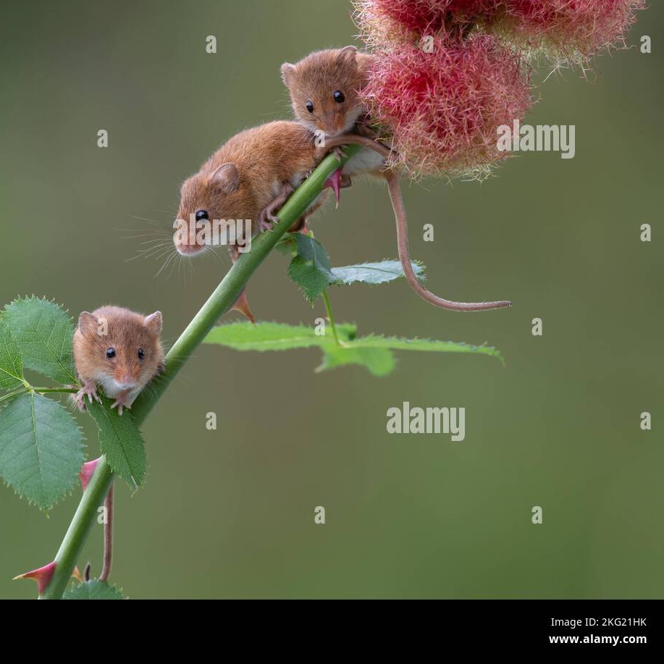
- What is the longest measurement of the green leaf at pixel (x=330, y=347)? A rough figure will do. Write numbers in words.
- six centimetres
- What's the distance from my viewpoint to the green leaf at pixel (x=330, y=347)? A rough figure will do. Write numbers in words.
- thirty-one centimetres
